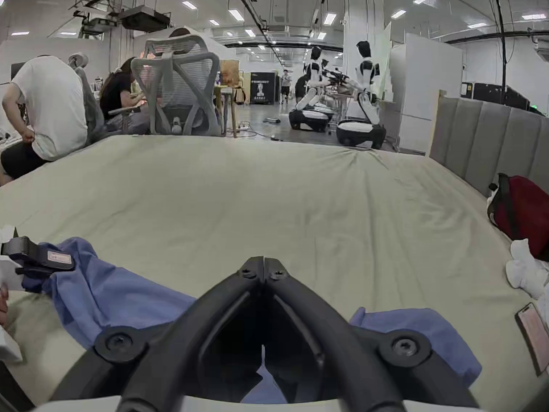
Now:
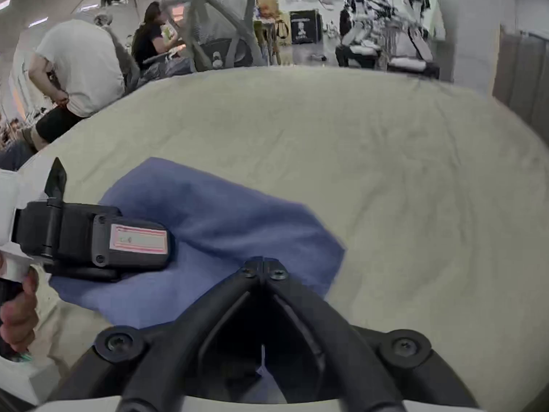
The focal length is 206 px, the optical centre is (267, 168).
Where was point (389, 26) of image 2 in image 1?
[341, 92]
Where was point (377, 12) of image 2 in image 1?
[330, 79]
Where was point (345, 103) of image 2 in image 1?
[281, 186]
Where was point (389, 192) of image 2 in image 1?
[303, 270]
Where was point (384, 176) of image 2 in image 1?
[301, 256]
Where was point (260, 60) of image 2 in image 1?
[215, 127]
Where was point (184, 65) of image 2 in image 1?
[145, 121]
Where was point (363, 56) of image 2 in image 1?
[314, 120]
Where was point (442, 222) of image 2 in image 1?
[347, 292]
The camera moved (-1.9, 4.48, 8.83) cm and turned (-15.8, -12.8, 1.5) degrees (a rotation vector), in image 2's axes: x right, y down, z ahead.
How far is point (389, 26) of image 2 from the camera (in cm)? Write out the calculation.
Same point in image 1: (341, 92)
Lens distortion: too large to triangulate
Depth by eye ~ 237.2 cm
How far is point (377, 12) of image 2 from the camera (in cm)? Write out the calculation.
Same point in image 1: (330, 79)
Lens distortion: too large to triangulate
Depth by eye ~ 206.9 cm
